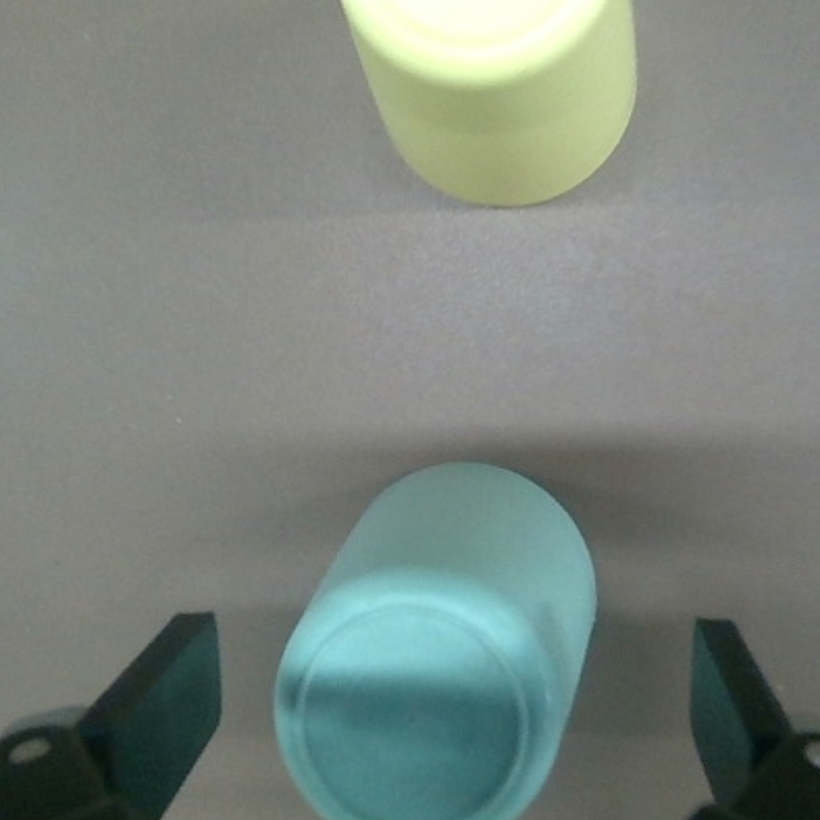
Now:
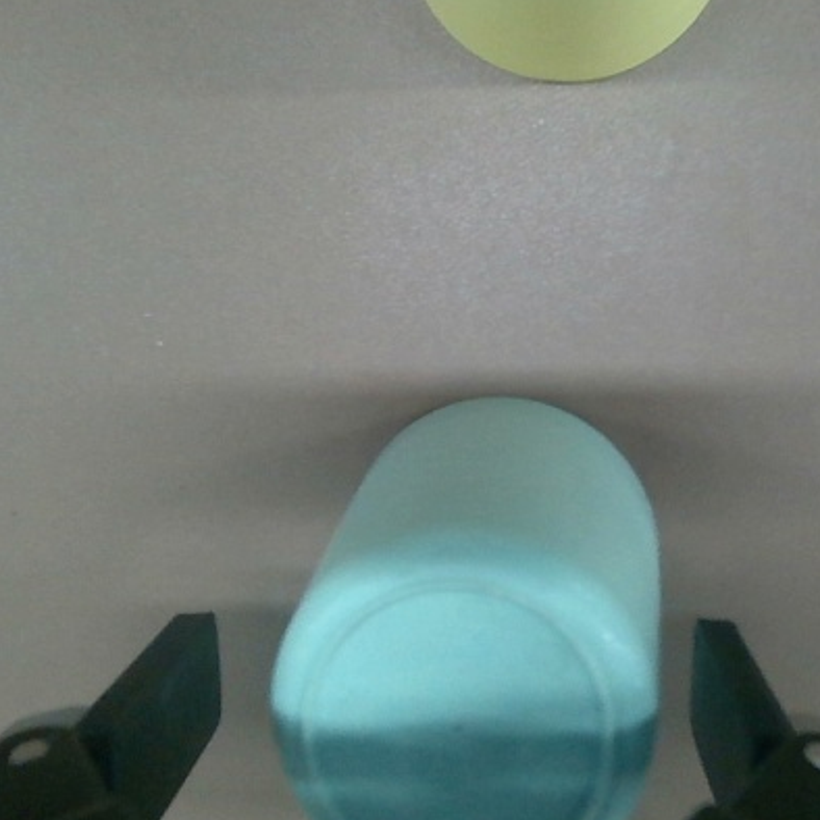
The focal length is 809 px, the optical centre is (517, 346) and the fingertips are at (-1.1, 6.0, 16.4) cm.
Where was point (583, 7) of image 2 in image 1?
[509, 160]
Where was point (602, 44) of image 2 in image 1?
[530, 181]
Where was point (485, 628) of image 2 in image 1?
[429, 642]
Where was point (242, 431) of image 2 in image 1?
[247, 492]
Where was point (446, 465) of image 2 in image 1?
[408, 520]
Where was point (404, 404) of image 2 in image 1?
[382, 469]
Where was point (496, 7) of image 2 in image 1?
[442, 158]
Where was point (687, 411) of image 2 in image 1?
[612, 469]
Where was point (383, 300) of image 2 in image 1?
[360, 383]
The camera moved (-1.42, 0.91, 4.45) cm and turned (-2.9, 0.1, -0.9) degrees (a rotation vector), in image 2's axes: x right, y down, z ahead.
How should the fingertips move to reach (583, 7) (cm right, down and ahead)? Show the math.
In image 1: (509, 160)
Lens distortion: small
Without the rotation = (509, 160) rotated by (2.9, -0.1, 0.9) degrees = (511, 116)
Disparity in y = 116 - 7 = 109 px
Pixels from centre = 116 - 346 = -230 px
Depth = (focal length * move down - pixels from centre * move ahead) / disparity = (809 * 0.91 - (-230) * 4.45) / 109 = (736.19 - (-1023.5)) / 109 = 1759.69 / 109 = 16.1 cm
Right of the camera = (x - centre x) * depth / focal length = (583 - 517) * 16.1 / 809 = 1.3 cm
Down from the camera = (y - centre y) * depth / focal length = (7 - 346) * 16.1 / 809 = -6.7 cm
Offset = (right, down, depth) - fingertips = (1.3, -6.7, 16.1) - (-1.1, 6.0, 16.4) = (2.4, -12.7, -0.3) cm
Between the fingers? no
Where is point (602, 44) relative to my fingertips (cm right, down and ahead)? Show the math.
In image 1: (530, 181)
Lens distortion: small
Without the rotation = (530, 181) rotated by (2.9, -0.1, 0.9) degrees = (532, 138)
Disparity in y = 138 - 44 = 94 px
Pixels from centre = 138 - 346 = -208 px
Depth = (focal length * move down - pixels from centre * move ahead) / disparity = (809 * 0.91 - (-208) * 4.45) / 94 = (736.19 - (-925.6)) / 94 = 1661.79 / 94 = 17.7 cm
Right of the camera = (x - centre x) * depth / focal length = (602 - 517) * 17.7 / 809 = 1.9 cm
Down from the camera = (y - centre y) * depth / focal length = (44 - 346) * 17.7 / 809 = -6.6 cm
Offset = (right, down, depth) - fingertips = (1.9, -6.6, 17.7) - (-1.1, 6.0, 16.4) = (3.0, -12.6, 1.3) cm
Between the fingers? no
